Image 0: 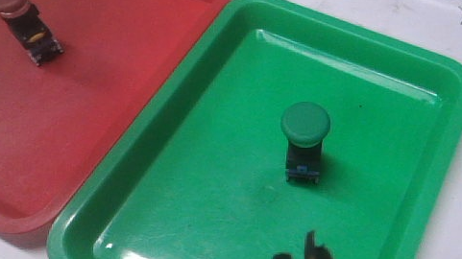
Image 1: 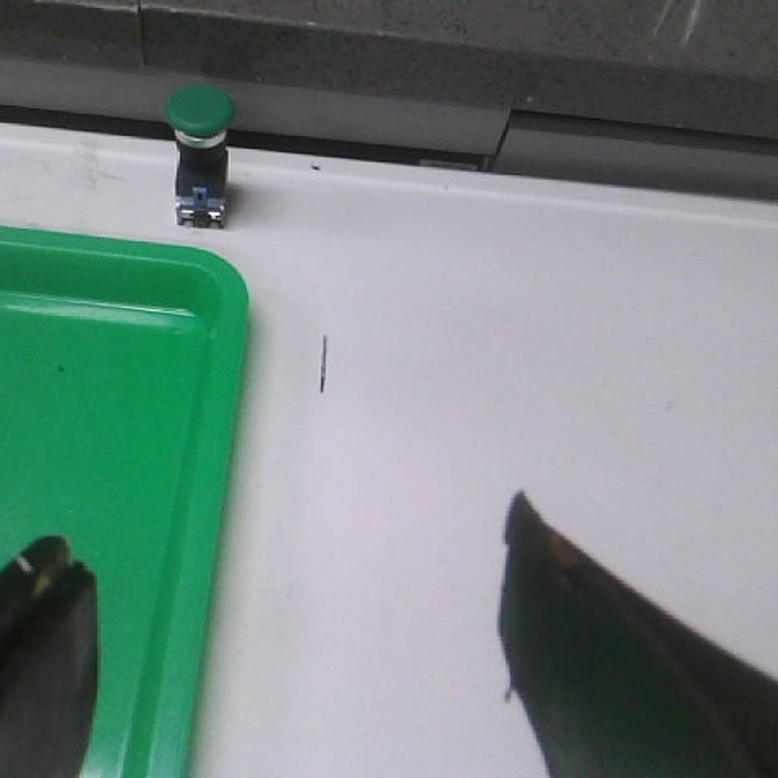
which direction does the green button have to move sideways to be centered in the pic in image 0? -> left
